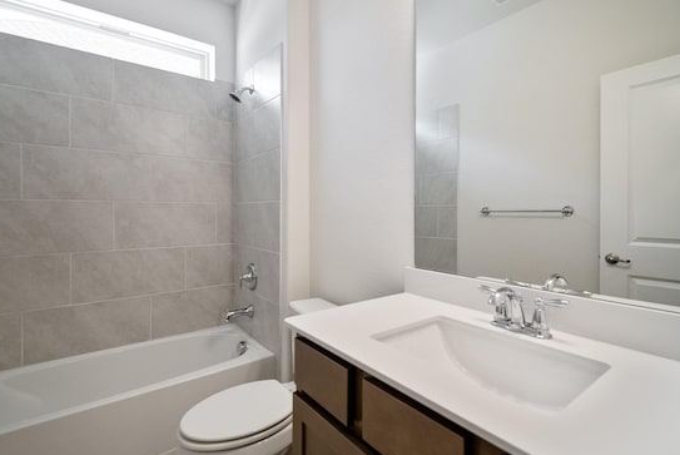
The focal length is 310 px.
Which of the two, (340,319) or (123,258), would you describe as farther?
(123,258)

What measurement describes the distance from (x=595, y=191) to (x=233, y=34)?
2.63 meters

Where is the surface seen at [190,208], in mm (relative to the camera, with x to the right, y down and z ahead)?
(-1056, -134, 2272)

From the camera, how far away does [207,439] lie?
1.10 m

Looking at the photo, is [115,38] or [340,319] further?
[115,38]

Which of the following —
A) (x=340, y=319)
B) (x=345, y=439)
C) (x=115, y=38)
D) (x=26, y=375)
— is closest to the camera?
(x=345, y=439)

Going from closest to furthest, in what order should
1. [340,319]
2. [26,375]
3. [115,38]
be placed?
1. [340,319]
2. [26,375]
3. [115,38]

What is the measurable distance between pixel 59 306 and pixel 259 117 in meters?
1.63

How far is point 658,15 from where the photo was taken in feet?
2.28

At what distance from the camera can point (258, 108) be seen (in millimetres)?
2042

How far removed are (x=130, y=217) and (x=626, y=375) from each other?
2.44 meters

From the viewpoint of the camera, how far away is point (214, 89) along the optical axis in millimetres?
2356

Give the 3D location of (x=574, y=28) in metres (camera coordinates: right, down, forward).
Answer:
(0.64, -0.54, 0.84)

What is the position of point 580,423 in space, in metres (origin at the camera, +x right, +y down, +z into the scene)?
(0.35, 0.28, 0.45)

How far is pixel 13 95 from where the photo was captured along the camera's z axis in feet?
5.82

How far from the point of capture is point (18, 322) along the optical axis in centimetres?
179

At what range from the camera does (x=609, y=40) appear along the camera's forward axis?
2.52 ft

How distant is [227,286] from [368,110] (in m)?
1.71

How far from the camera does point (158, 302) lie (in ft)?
7.08

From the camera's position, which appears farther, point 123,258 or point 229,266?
point 229,266

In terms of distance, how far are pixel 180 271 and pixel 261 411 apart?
134cm

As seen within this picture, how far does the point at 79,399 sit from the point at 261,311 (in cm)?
109

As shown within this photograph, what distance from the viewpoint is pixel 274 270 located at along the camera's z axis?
1.86 meters
